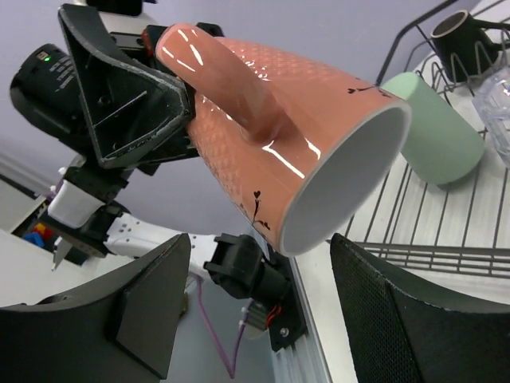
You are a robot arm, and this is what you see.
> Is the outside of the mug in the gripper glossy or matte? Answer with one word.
Glossy
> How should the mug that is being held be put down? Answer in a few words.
Gently, so it doesn't chip.
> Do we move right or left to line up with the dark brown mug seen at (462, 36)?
right
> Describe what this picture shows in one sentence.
A robot arm with a black gripper holds an orange-pink mug near a wire rack that has a pale green cup, a dark mug and a clear container on it.
